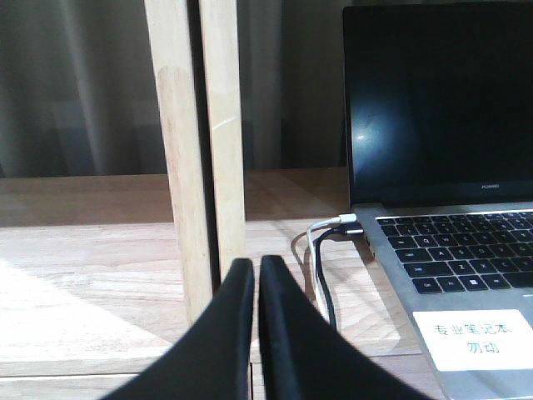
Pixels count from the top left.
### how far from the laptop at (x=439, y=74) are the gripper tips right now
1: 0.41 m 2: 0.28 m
1

